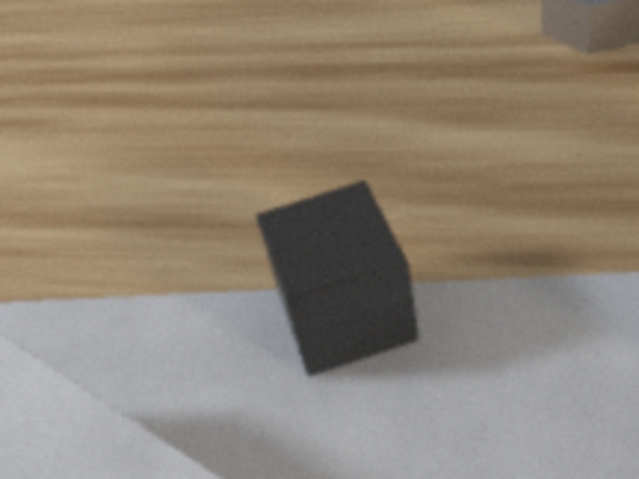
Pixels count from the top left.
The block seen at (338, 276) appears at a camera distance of 226 mm.
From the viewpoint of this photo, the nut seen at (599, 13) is 324 mm away.
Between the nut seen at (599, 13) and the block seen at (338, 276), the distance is 164 mm.
